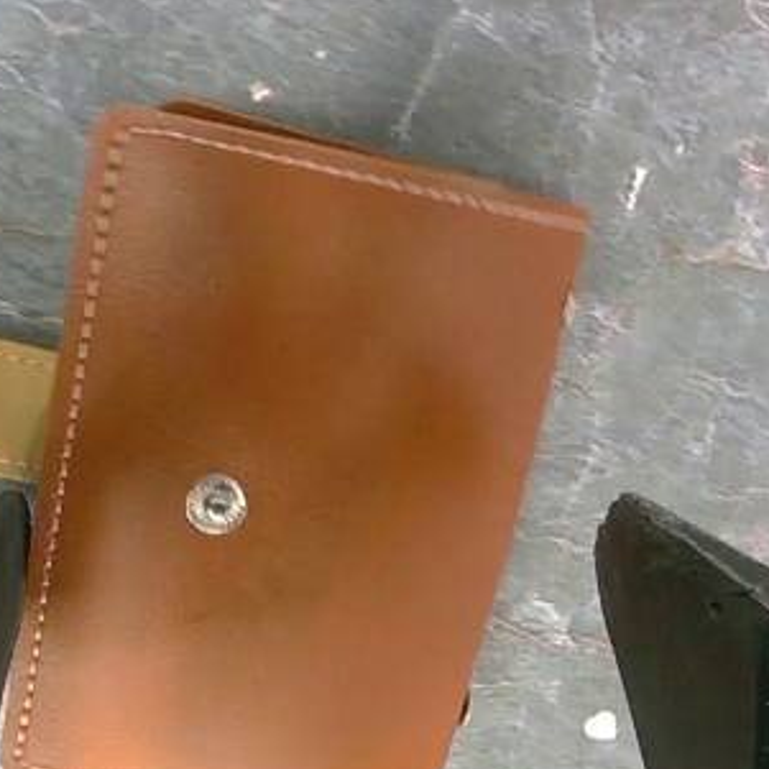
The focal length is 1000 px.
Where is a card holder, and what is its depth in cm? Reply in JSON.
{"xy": [315, 328], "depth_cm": 14.1}
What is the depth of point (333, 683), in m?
0.158
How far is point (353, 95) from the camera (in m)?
0.154
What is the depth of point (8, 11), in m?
0.140
